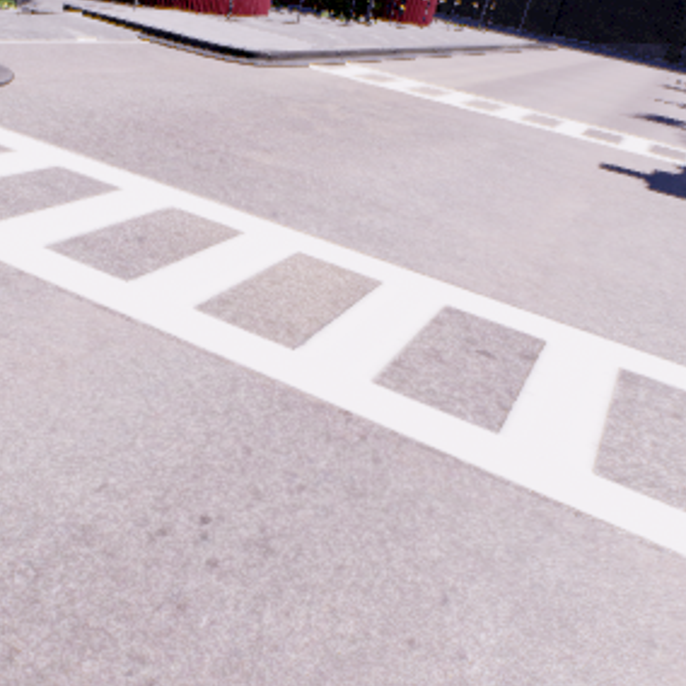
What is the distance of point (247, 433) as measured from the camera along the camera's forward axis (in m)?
4.21

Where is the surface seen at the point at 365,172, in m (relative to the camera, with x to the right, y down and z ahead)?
(0.22, -2.24, 10.60)

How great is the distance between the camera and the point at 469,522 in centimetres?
402

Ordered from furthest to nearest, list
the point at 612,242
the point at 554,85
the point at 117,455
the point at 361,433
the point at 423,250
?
the point at 554,85
the point at 612,242
the point at 423,250
the point at 361,433
the point at 117,455

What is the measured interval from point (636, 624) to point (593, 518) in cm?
78

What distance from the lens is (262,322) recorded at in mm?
5560

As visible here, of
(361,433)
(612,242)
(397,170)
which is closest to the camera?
(361,433)

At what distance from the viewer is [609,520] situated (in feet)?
14.4

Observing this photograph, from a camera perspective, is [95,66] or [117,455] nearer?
[117,455]

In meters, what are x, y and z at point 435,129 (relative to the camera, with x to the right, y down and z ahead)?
(1.60, -3.94, 15.11)

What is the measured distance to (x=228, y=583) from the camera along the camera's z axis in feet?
10.3

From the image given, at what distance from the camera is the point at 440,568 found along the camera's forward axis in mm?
3626

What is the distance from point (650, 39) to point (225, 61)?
64.3 meters

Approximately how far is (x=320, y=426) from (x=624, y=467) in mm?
1901

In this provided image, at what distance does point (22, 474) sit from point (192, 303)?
238cm

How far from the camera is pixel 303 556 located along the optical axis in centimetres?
343

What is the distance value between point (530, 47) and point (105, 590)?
50.9m

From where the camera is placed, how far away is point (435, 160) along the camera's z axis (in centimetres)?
1238

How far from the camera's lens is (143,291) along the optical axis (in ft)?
18.2

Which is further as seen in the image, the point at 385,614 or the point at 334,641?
the point at 385,614

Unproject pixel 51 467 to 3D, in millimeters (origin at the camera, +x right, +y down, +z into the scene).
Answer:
(-1396, 595, 3491)

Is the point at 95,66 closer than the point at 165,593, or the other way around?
the point at 165,593

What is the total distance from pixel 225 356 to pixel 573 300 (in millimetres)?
3992
